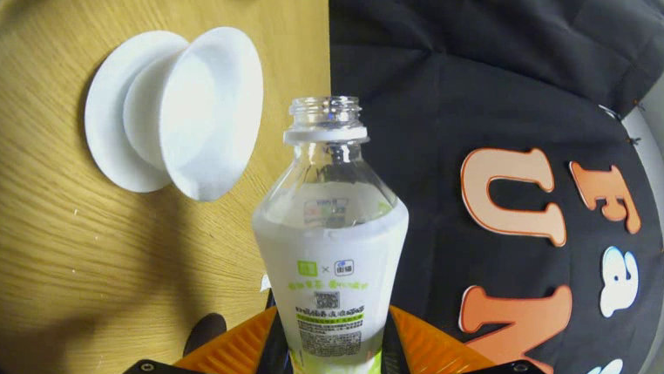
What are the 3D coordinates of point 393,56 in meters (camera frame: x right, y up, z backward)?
(0.156, 0.376, -0.625)

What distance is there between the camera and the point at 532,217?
0.495 metres

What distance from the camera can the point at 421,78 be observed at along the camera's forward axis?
2.055 ft

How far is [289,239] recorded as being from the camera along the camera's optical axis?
0.079 m

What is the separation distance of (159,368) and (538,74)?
967mm

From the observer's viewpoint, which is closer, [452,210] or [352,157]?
[352,157]

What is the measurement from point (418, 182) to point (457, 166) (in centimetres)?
10.6

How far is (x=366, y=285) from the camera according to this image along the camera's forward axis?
8.6 centimetres

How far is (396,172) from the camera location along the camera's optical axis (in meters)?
0.573

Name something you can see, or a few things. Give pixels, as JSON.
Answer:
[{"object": "white saucer", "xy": [108, 129]}, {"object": "water bottle", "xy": [330, 260]}]

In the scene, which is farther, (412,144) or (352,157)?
(412,144)

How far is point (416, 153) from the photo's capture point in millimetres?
584

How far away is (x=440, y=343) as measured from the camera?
0.093 meters

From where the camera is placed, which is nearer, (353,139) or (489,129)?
(353,139)

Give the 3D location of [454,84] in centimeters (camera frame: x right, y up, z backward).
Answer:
(31.7, 30.2, -62.8)

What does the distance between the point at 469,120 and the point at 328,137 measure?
25.86 inches

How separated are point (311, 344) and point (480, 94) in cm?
74.2

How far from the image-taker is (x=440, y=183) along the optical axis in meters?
0.548
